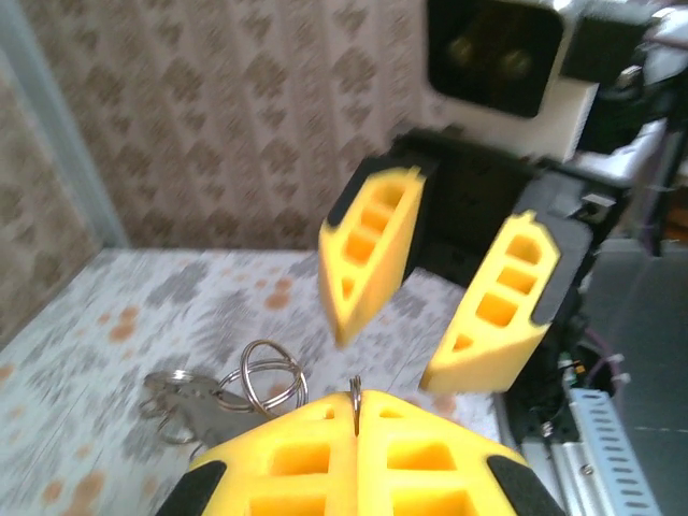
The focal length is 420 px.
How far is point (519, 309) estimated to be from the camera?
0.408 ft

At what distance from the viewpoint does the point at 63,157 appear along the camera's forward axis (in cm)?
76.5

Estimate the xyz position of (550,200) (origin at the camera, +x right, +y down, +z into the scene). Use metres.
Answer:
(0.070, -0.020, 0.143)

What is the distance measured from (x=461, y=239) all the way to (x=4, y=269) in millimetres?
777

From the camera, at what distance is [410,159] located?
16.3 cm

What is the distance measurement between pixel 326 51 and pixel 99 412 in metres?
0.586

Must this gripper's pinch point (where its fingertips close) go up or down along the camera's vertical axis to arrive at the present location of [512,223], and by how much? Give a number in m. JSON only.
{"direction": "up", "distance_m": 0.046}

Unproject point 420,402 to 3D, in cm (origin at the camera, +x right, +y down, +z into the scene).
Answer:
(8.7, 17.1, 49.8)

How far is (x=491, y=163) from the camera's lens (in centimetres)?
15.6

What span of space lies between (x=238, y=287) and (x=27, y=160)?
0.425 meters

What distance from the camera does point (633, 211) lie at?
0.706 m

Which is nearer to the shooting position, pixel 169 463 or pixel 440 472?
pixel 440 472

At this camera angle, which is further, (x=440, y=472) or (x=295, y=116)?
(x=295, y=116)

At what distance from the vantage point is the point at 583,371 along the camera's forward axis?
515 millimetres

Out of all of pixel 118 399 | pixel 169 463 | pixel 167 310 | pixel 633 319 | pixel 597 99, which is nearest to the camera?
pixel 597 99

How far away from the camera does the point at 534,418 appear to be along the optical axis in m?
0.460

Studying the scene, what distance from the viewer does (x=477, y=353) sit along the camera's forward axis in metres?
0.118

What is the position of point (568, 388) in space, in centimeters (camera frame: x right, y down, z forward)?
(26.4, 15.6, 49.7)

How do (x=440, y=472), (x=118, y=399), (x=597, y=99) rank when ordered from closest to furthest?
1. (x=440, y=472)
2. (x=597, y=99)
3. (x=118, y=399)

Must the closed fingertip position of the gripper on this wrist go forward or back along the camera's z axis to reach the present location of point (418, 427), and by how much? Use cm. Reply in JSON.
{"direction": "back", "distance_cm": 2.0}

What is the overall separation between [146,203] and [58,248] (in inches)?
6.93

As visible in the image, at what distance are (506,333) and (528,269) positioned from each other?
23mm

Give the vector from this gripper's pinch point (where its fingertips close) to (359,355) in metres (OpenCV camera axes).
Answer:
(0.014, 0.096, 0.471)

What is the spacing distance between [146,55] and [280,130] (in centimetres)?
23.8

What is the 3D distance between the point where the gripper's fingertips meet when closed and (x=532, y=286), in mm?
70

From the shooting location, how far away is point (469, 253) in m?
0.184

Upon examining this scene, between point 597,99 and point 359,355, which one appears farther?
point 359,355
